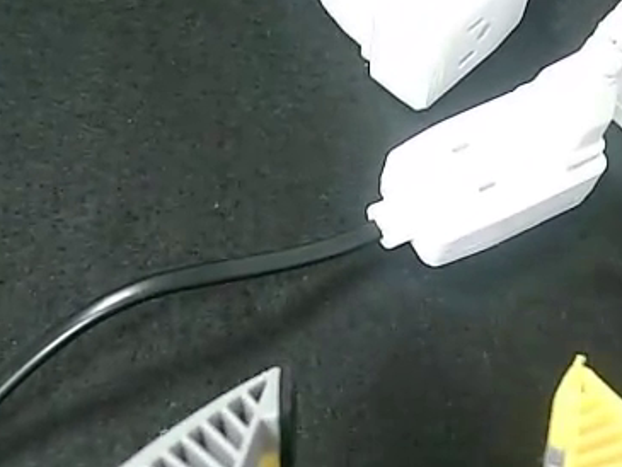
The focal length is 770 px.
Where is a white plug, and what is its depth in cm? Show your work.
Pixel: (517, 159)
Opposite edges: (382, 243), (616, 92)
Apparent size = sqrt((616 - 382)^2 + (243 - 92)^2) = 278 px
True size ≈ 6.2 cm
Distance from the camera = focal length * true size / apparent size = 770 * 6.2 / 278 = 17.2 cm
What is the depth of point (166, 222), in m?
0.199
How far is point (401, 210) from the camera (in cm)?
18.8
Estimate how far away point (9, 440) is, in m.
0.175
